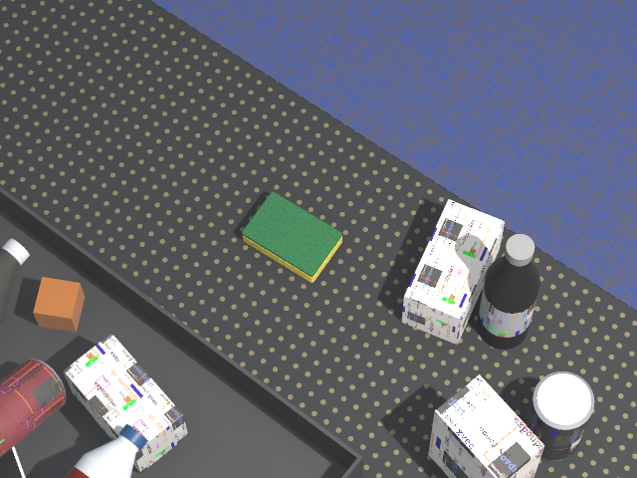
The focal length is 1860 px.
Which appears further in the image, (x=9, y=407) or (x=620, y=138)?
(x=620, y=138)

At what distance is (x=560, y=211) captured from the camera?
3251 millimetres

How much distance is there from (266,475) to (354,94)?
4.506 ft

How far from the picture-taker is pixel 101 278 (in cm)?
215.5

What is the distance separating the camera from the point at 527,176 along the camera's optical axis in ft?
10.758

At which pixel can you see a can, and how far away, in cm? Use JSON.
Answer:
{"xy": [560, 413], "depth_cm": 198.6}

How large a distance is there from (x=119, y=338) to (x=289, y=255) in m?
0.219

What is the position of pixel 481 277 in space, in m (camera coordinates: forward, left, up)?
(2.105, -0.185, -0.043)

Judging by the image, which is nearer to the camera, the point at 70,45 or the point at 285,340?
the point at 285,340

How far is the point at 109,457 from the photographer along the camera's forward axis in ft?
6.490

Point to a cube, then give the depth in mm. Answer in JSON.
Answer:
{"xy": [59, 304], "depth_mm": 2123}

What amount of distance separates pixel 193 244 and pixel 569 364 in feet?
1.521

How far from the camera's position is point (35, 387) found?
205.5 centimetres

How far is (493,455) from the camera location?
1.930m

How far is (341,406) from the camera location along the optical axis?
212.0 centimetres

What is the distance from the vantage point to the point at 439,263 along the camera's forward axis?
2100 millimetres

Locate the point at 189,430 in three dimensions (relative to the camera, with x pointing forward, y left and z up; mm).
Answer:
(2108, 146, -218)

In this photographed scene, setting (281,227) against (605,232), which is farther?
(605,232)

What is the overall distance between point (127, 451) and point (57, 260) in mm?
305
